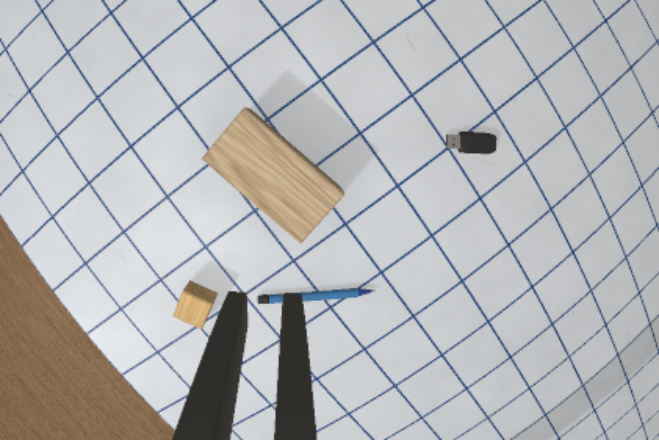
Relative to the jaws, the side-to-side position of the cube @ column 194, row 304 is 7.6 cm left.
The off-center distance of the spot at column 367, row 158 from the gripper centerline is 7.0 cm right.
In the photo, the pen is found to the right of the gripper.
